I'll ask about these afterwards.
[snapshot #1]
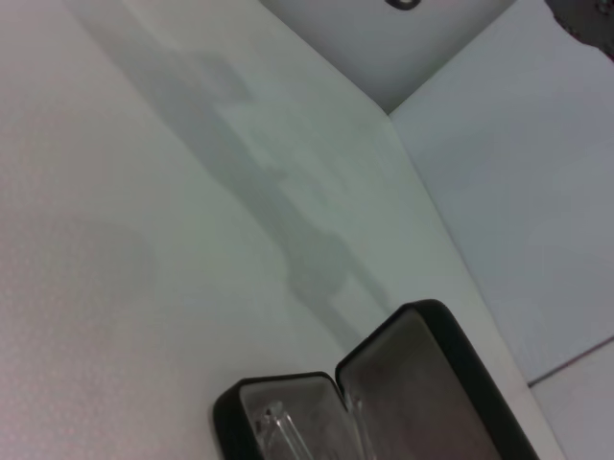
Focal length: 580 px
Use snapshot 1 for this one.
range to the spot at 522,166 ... 57cm
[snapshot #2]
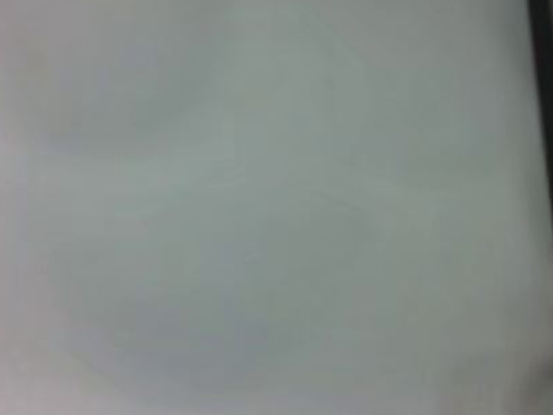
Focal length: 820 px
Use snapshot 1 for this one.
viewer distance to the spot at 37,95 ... 26cm
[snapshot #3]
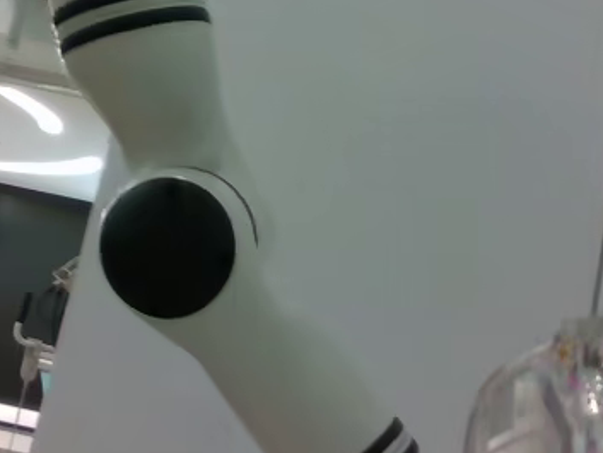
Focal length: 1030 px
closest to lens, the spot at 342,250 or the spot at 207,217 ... the spot at 207,217
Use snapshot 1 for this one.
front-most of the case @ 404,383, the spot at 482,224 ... the case @ 404,383
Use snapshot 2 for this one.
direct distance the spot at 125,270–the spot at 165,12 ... 9cm
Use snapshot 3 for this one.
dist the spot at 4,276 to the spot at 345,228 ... 376cm
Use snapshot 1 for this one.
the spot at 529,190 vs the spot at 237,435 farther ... the spot at 529,190
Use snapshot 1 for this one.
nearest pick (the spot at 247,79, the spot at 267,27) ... the spot at 247,79
